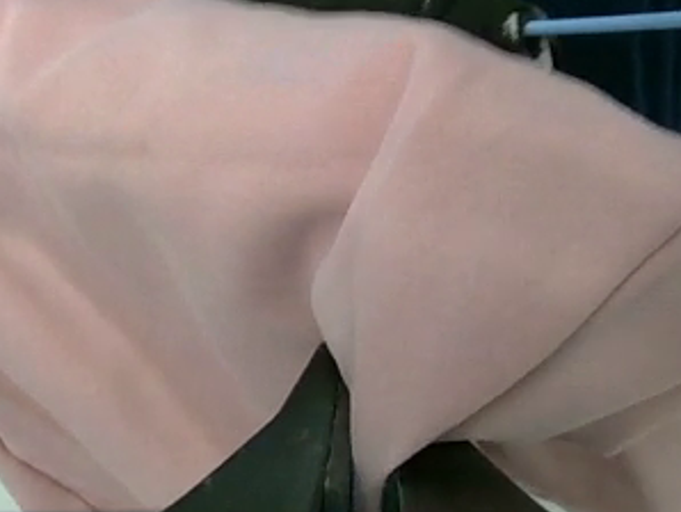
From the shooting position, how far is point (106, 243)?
0.166 metres

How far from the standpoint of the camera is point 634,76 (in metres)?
0.373

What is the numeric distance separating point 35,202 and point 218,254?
0.170 feet

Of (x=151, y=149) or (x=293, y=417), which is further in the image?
(x=151, y=149)

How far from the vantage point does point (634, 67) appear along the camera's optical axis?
14.52 inches

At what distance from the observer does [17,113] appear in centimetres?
17.1

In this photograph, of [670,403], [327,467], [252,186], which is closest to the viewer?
[327,467]

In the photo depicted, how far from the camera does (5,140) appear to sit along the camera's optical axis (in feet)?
0.575

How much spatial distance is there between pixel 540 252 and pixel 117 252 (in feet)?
0.279

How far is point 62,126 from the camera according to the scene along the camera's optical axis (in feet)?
0.537

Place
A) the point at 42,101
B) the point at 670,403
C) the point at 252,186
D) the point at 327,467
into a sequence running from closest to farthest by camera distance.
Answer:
the point at 327,467, the point at 670,403, the point at 252,186, the point at 42,101

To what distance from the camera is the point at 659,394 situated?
114 millimetres

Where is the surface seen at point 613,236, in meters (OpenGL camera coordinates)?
(0.034, 0.002, -0.109)

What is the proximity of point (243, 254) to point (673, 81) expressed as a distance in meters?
0.308

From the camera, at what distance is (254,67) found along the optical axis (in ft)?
0.486

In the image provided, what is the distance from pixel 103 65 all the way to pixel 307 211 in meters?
0.055

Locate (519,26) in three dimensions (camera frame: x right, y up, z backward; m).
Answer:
(0.047, 0.060, -0.232)

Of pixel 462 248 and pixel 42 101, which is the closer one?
pixel 462 248

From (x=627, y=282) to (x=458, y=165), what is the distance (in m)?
0.026

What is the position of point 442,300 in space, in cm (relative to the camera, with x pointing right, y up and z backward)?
(1.3, -0.6, -11.1)

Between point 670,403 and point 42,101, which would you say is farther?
point 42,101

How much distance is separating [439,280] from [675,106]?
0.340 m

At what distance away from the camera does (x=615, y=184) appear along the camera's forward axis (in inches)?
4.38
